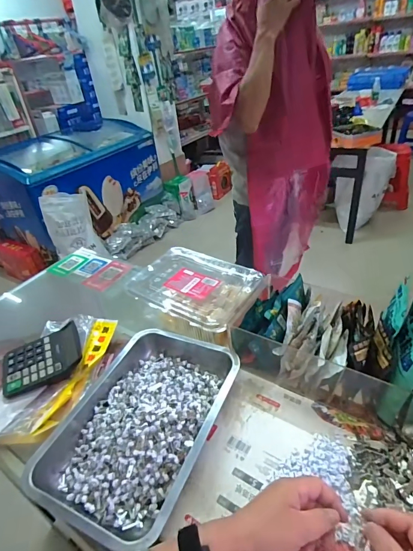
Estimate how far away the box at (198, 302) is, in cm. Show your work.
Edges: (135, 276), (246, 312)
Actual size ≈ 24.1 cm
Apparent size = √((246 − 135)² + (312 − 276)²) = 117 px
Focal length ≈ 340 px
Distance from the camera = focal length × actual size / apparent size = 340 × 24.1 / 117 = 70.0 cm
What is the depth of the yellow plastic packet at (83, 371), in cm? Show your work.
Edges: (109, 320), (42, 433)
Actual size ≈ 24.1 cm
Apparent size = √((109 − 42)² + (433 − 320)²) = 131 px
Distance from the camera = focal length × actual size / apparent size = 340 × 24.1 / 131 = 62.5 cm
